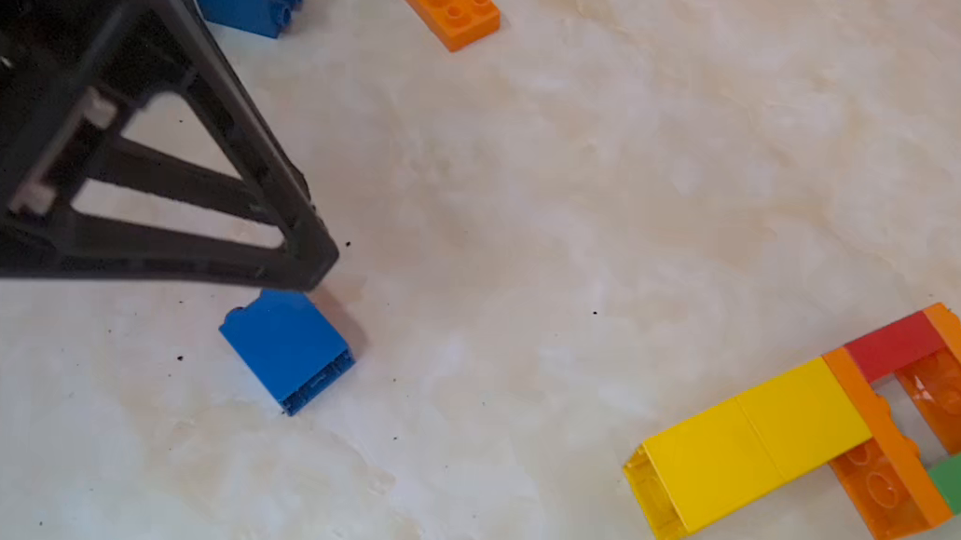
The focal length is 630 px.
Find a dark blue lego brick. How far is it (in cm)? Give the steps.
Location: (295, 351)
Endpoints: (253, 302), (324, 387)
Apparent size = √((324 - 253)² + (387 - 302)²) = 111 px
Real size ≈ 4.1 cm
Distance = focal length × real size / apparent size = 630 × 4.1 / 111 = 23.3 cm
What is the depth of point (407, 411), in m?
0.243
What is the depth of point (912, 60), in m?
0.350
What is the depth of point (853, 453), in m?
0.235
